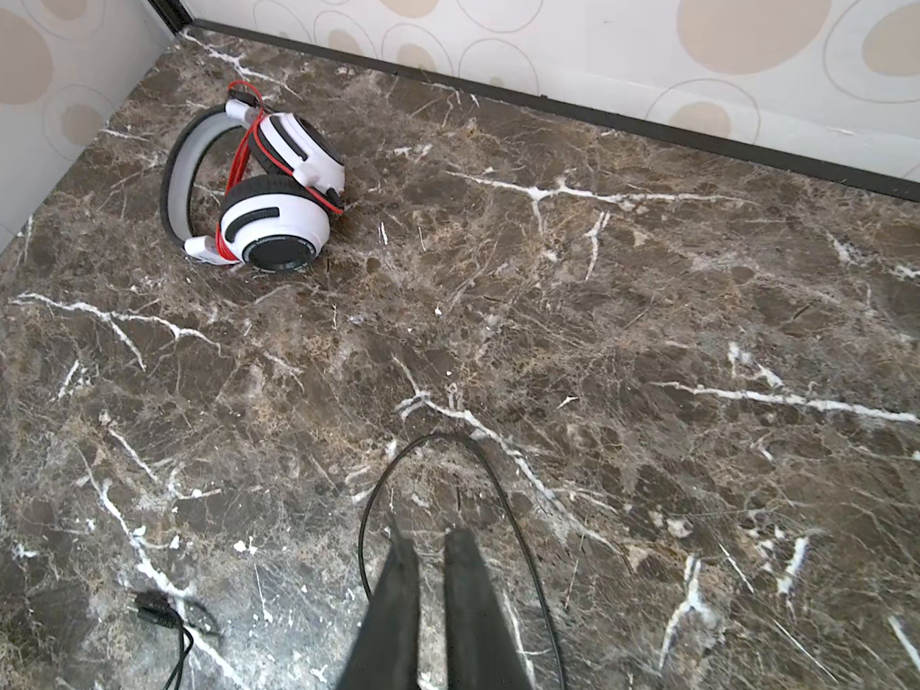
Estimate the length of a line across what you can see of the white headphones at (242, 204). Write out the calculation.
Actual size ≈ 16.6 cm
Edge pixels: (207, 261), (299, 116)
Size in the image = sqrt((299 - 207)^2 + (261 - 116)^2) = 172 px
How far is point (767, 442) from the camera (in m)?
0.332
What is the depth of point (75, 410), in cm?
46.4
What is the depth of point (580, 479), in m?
0.347
